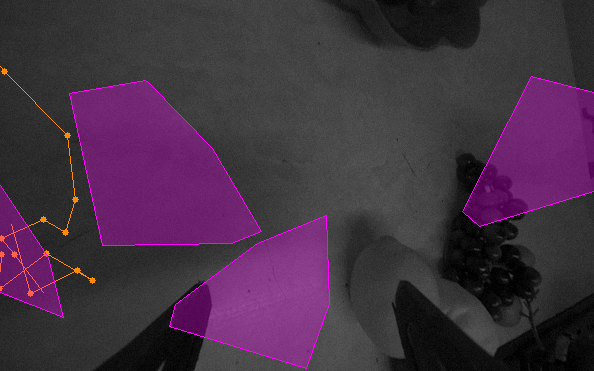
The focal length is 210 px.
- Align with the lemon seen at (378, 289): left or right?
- right
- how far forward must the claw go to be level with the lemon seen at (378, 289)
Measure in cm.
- 4.2 centimetres
